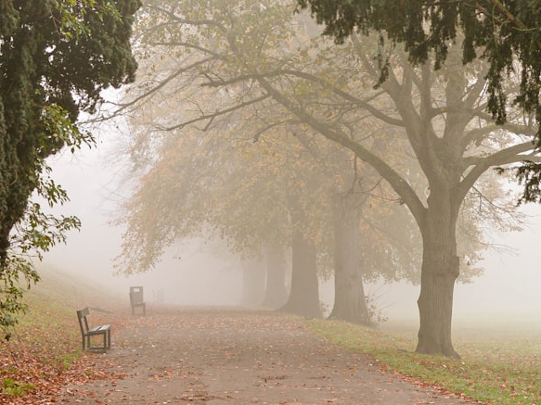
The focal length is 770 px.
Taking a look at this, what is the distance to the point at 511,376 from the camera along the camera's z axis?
15.1 m

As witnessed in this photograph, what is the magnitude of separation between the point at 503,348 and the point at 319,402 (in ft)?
47.5

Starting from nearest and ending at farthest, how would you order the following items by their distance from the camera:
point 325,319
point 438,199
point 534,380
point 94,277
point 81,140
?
1. point 81,140
2. point 534,380
3. point 438,199
4. point 325,319
5. point 94,277

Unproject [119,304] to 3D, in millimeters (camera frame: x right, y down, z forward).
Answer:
(-7551, 5090, 38649)

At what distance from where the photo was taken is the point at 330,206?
95.6 ft

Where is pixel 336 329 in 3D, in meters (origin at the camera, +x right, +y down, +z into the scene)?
(1.93, 3.72, 22.85)

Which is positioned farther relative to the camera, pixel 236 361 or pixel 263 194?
pixel 263 194

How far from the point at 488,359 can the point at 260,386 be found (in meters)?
8.98

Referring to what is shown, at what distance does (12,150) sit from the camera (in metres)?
8.45

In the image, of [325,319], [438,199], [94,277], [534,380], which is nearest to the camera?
[534,380]

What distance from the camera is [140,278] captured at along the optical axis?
241 ft

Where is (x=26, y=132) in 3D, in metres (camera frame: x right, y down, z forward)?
(-2.81, -0.81, 8.82)

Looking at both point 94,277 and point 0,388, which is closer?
point 0,388

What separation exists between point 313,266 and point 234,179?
4.95 meters

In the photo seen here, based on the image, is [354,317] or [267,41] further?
[354,317]

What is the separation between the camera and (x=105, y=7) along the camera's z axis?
948cm

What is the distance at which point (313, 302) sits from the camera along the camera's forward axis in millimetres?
31425

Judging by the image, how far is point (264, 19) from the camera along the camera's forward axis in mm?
18370

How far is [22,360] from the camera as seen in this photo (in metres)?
13.8

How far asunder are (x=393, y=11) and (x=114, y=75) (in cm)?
377

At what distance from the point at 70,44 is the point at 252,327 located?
50.0 feet

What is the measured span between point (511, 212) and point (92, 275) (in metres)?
48.4

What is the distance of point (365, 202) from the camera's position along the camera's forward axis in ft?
91.1
